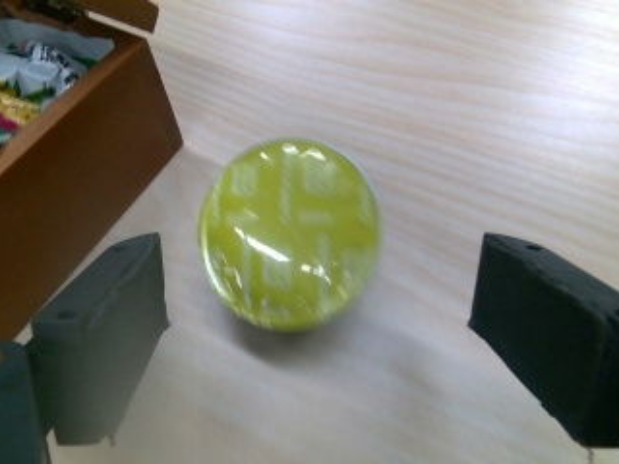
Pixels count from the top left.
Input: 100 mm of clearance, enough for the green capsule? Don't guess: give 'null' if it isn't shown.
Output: yes
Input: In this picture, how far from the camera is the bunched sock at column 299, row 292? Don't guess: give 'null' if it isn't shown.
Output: null
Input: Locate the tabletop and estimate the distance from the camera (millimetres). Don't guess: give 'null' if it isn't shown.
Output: column 501, row 107, 178 mm
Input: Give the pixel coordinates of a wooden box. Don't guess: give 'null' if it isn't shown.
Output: column 18, row 232
